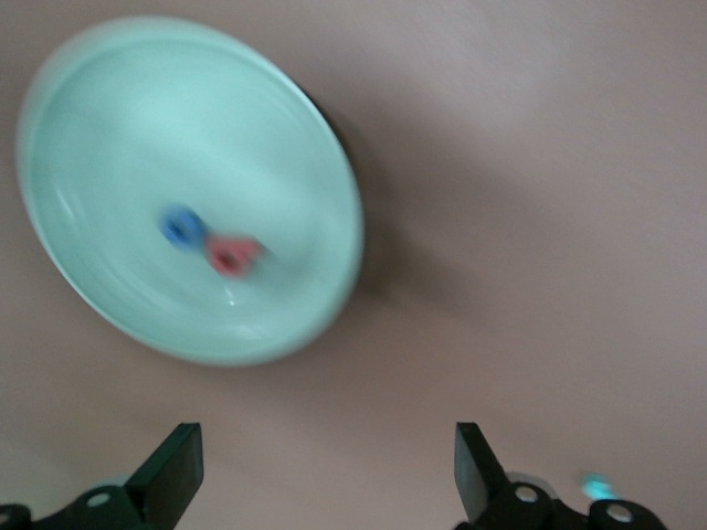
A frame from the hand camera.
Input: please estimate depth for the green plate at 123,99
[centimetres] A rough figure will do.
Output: 24 centimetres or so.
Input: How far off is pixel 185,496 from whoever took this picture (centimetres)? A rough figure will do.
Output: Approximately 13 centimetres.
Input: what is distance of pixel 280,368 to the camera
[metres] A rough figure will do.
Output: 0.32 metres, roughly.
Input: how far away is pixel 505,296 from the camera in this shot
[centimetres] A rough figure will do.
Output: The camera is 28 centimetres from pixel 505,296.
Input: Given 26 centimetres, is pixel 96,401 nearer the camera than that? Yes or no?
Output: no
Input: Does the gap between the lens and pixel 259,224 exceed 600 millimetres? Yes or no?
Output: no
